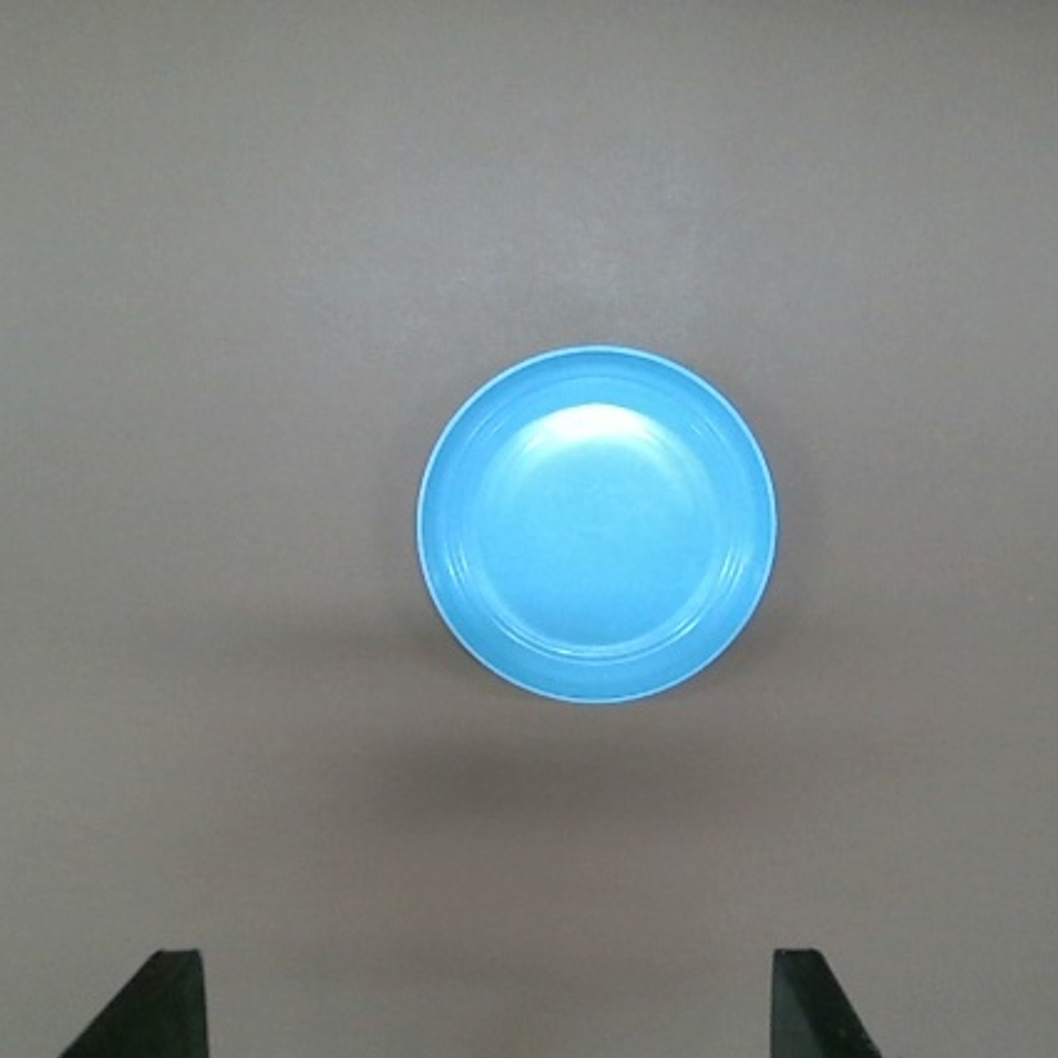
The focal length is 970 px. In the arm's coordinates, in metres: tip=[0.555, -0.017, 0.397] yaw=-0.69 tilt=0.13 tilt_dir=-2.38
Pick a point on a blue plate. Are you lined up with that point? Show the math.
Blue plate: pixel (599, 522)
Going straight down, the gripper lands at: (544, 569)
Offset right in the image ≈ 0.033 m
Offset up in the image ≈ 0.026 m
Image right, in the arm's axes = (cos(yaw), sin(yaw)) = (cos(-0.69), sin(-0.69)) = (0.771, -0.637)
Image up, in the arm's axes = (-sin(yaw), cos(yaw)) = (0.637, 0.771)
Move = offset right × image right + offset up × image up = 0.033 × (0.771, -0.637) + 0.026 × (0.637, 0.771) = (0.042, -0.001) m
New position = tip + move = (0.555, -0.017) + (0.042, -0.001) = (0.597, -0.018) m
Distance to move = √(0.042² + (-0.001)²) = 0.042 m
Lined up (within 0.02 m)? 0.042 ≥ 0.02, so no
